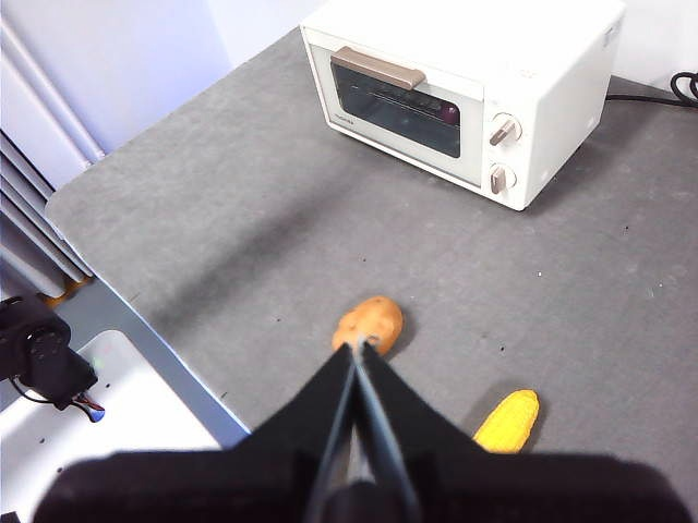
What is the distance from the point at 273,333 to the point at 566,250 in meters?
0.386

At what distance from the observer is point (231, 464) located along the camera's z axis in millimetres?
55

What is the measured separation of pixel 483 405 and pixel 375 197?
34.1 cm

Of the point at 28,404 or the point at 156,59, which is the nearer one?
the point at 28,404

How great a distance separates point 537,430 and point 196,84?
1552 mm

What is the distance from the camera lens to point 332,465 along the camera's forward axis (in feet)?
0.290

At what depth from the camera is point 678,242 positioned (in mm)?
604

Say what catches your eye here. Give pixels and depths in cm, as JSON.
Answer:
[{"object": "table", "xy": [274, 217], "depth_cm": 74.2}, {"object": "oven", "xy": [544, 65], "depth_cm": 52.6}, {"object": "eggplant", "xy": [448, 112], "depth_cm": 60.2}]

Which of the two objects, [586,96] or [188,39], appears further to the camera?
[188,39]

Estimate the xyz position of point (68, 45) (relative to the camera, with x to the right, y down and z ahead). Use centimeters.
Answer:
(-78.1, -58.0, 132.9)

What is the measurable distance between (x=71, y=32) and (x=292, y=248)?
109.3 cm

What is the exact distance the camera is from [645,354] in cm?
52.9

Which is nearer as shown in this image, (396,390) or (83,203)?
(396,390)

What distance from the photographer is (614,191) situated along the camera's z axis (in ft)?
2.187

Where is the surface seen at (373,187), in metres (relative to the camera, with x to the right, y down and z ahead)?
(0.024, -0.109, 0.745)

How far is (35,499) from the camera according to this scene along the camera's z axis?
1.766 ft

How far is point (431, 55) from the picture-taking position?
0.573 m

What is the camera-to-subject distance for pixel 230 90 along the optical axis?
0.963 m
